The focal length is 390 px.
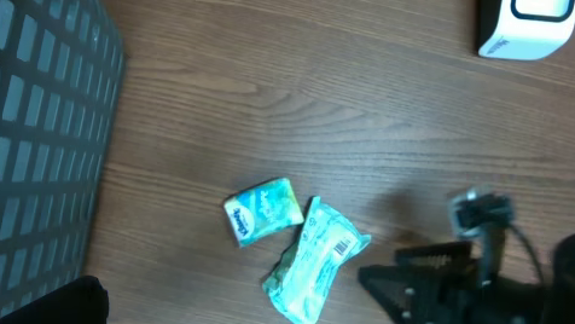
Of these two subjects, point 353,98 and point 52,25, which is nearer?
point 52,25

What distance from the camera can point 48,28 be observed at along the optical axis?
26.1cm

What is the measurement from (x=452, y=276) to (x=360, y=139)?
0.640 feet

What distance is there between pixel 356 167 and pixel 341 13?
0.604ft

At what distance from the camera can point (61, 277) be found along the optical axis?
1.220 ft

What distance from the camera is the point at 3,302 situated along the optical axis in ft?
0.891

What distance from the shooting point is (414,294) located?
316mm

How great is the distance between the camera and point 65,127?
31.1 cm

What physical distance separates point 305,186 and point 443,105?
19.4 centimetres

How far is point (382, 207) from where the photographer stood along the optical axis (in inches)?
17.80

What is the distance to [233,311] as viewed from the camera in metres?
0.441

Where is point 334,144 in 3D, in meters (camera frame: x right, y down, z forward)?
(0.055, -0.020, 0.455)

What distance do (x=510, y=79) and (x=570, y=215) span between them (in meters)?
0.185

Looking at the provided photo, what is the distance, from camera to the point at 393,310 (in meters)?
0.346

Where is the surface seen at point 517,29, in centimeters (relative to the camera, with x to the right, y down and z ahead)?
(25.0, -14.4, 40.6)

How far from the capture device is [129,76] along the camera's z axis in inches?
17.82

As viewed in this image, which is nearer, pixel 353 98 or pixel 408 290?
pixel 408 290

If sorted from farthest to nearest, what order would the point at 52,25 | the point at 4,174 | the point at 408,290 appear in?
the point at 408,290 → the point at 52,25 → the point at 4,174

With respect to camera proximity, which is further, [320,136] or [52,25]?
[320,136]

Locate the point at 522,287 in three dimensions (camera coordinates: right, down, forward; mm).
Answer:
(187, 100, 298)

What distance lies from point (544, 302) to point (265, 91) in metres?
0.337

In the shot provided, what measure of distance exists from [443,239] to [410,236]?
41mm

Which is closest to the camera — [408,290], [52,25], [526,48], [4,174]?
[4,174]
